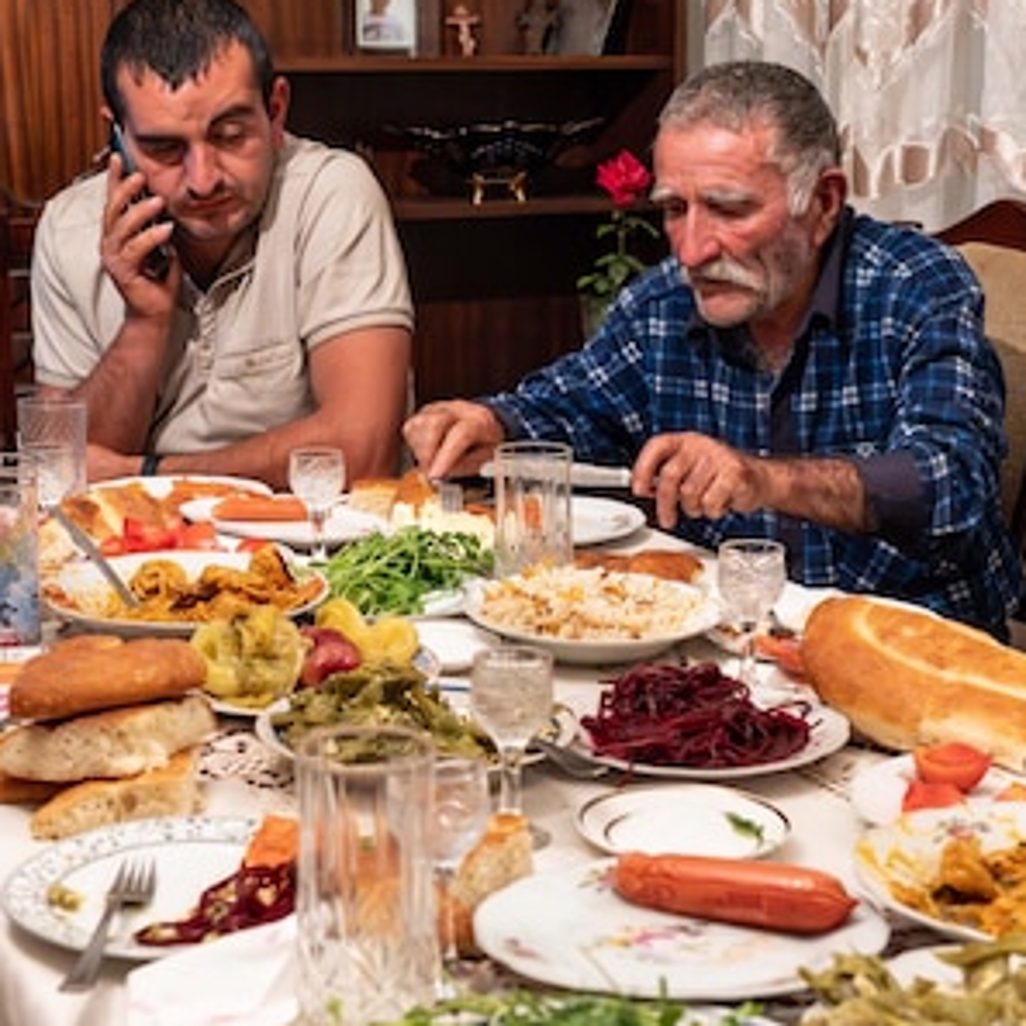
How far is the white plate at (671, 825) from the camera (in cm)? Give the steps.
Endpoints: (577, 823), (790, 825)
Real size ≈ 15.8 cm
Size in the image = √((790 - 577)² + (825 - 823)²) = 213 px
Focal length ≈ 1970 px
Distance = focal length · real size / size in the image = 1970 · 15.8 / 213 = 146.1 cm
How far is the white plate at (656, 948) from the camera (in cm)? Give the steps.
Endpoints: (502, 891), (880, 951)
Real size ≈ 23.6 cm
Size in the image = √((880 - 502)² + (951 - 891)²) = 383 px
Distance = focal length · real size / size in the image = 1970 · 23.6 / 383 = 121.4 cm
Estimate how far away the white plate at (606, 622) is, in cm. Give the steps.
Endpoints: (464, 607), (719, 622)
Real size ≈ 24.5 cm
Size in the image = √((719 - 464)² + (622 - 607)²) = 255 px
Distance = focal length · real size / size in the image = 1970 · 24.5 / 255 = 189.3 cm
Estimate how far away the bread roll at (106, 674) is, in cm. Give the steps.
Endpoints: (7, 697), (204, 660)
Real size ≈ 16.3 cm
Size in the image = √((204 - 7)² + (697 - 660)²) = 200 px
Distance = focal length · real size / size in the image = 1970 · 16.3 / 200 = 160.6 cm
